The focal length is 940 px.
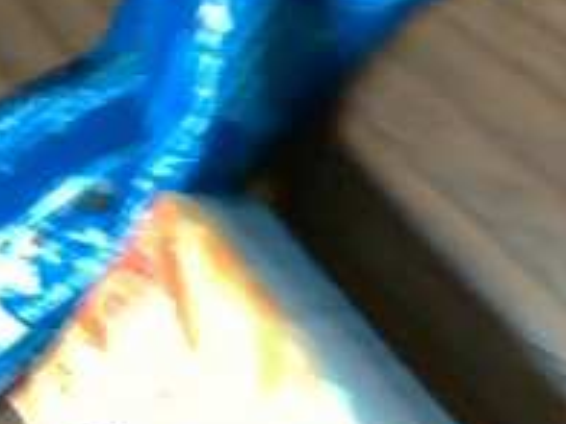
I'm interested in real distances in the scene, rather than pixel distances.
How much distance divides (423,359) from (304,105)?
0.162 ft

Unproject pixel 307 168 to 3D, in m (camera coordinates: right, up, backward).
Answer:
(0.005, 0.008, -0.176)

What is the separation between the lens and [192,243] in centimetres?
15.4

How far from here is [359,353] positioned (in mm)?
145

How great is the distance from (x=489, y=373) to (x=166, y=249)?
5.5 cm

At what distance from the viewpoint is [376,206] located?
166 millimetres

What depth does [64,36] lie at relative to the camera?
0.219m

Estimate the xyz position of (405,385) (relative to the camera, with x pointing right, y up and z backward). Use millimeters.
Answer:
(19, -26, -145)

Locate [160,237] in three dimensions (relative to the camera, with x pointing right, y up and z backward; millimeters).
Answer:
(-18, -4, -157)

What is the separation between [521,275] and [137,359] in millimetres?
61

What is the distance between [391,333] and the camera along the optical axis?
0.534 ft

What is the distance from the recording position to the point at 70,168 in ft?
0.568

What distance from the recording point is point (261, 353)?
0.142 m

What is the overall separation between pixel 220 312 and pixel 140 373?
17mm

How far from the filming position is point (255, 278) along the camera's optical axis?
14.9 cm

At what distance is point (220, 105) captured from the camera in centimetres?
15.4

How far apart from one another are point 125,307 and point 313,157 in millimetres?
42

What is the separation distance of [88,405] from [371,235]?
0.171ft
